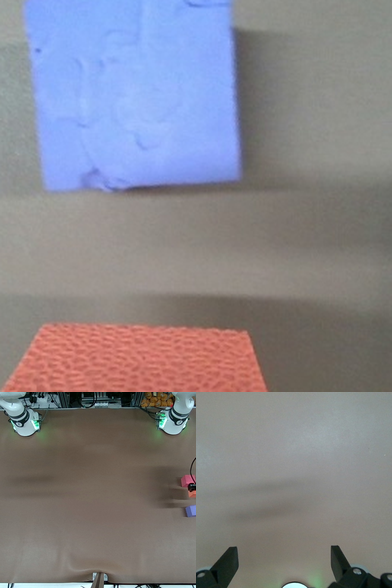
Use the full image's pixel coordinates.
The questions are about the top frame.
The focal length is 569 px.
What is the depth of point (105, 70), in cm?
16.8
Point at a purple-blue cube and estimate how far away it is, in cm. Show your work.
Pixel: (133, 84)
Edges: (34, 92), (236, 78)
Span in pixels = sqrt((236 - 34)^2 + (92 - 78)^2) = 202 px
True span ≈ 6.0 cm
Depth = focal length * true span / span in pixels = 569 * 6.0 / 202 = 16.9 cm
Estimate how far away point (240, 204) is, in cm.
23.2
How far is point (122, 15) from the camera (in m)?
0.17
